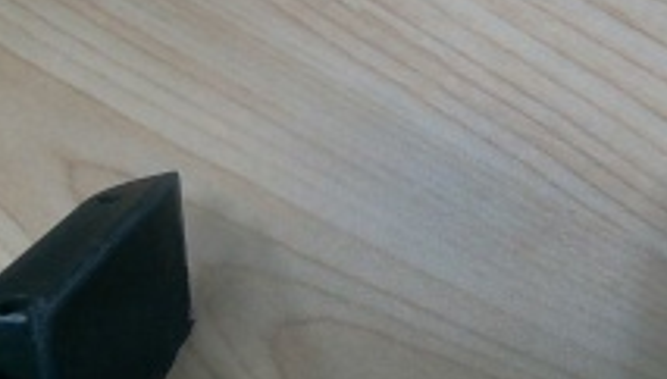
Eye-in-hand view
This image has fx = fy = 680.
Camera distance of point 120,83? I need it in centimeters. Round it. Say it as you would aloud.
twelve centimetres
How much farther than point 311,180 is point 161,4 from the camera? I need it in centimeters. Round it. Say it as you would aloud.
two centimetres
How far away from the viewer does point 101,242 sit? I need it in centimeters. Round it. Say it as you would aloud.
seven centimetres
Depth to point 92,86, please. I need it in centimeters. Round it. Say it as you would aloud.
twelve centimetres
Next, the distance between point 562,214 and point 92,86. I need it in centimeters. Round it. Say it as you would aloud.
eight centimetres
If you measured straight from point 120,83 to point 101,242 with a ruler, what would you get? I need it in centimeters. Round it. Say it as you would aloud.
six centimetres
